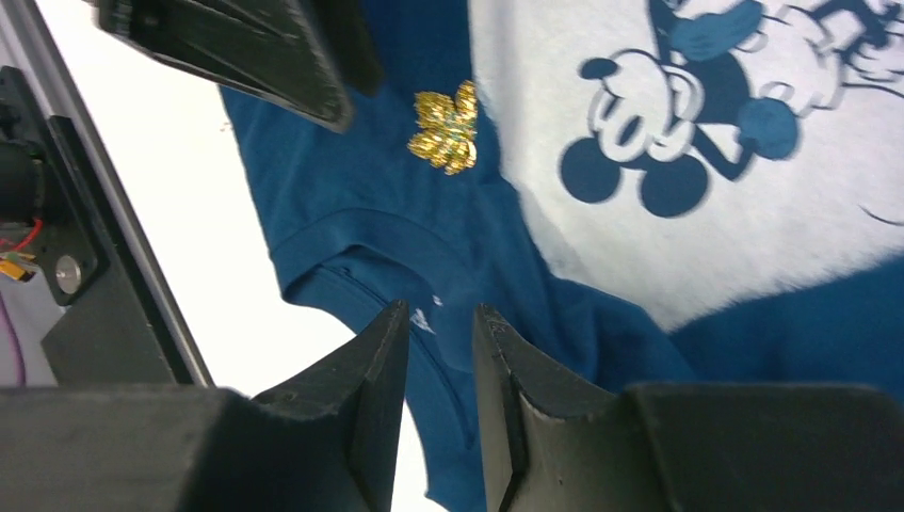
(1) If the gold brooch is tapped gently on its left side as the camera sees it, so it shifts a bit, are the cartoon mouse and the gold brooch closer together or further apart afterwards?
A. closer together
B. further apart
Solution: A. closer together
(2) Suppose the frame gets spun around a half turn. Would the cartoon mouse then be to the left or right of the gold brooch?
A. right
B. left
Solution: B. left
